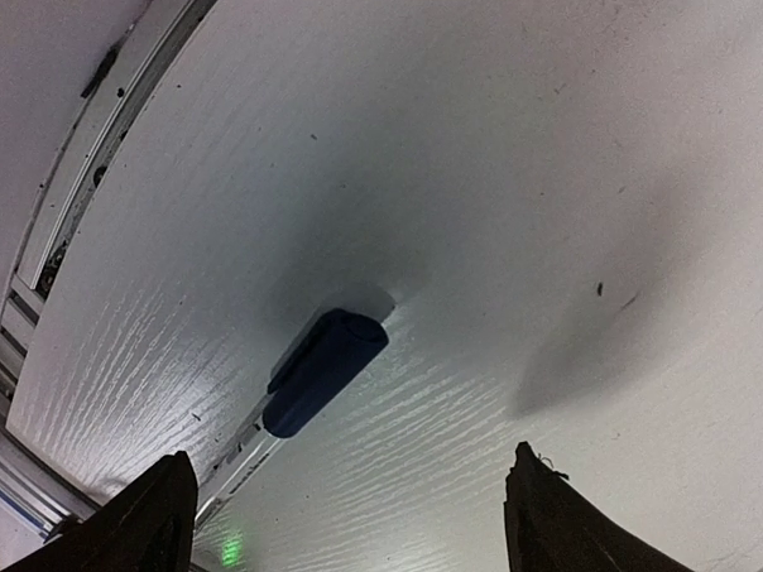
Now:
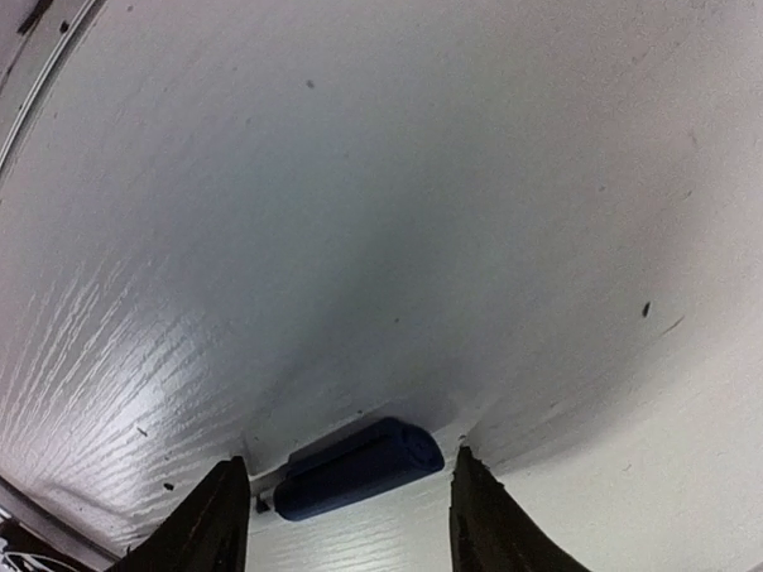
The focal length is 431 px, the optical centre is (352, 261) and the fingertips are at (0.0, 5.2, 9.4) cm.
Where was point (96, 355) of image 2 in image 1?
[159, 351]
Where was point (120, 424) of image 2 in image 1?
[177, 412]
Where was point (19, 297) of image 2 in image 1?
[93, 306]
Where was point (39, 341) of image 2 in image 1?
[110, 344]
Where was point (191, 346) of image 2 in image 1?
[237, 339]
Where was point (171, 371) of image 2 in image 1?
[221, 360]
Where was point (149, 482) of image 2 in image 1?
[201, 466]
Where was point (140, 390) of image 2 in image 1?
[195, 379]
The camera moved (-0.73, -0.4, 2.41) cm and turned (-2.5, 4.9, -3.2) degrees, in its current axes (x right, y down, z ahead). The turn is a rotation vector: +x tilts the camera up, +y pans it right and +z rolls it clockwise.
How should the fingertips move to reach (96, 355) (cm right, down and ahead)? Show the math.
In image 1: (159, 351)
Lens distortion: too large to triangulate
Estimated depth ≈ 8.8 cm
Right of the camera ≈ -6.0 cm
Down from the camera ≈ 2.2 cm
Offset = (right, down, depth) - fingertips = (-6.0, 2.2, 8.8) - (0.0, 5.2, 9.4) = (-6.0, -3.0, -0.6) cm
Would the fingertips close on that exact spot? no
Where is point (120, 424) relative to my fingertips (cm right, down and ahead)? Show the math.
In image 1: (177, 412)
Lens distortion: too large to triangulate
Estimated depth ≈ 9.9 cm
Right of the camera ≈ -6.3 cm
Down from the camera ≈ 4.4 cm
Offset = (right, down, depth) - fingertips = (-6.3, 4.4, 9.9) - (0.0, 5.2, 9.4) = (-6.3, -0.8, 0.5) cm
Would the fingertips close on that exact spot? no
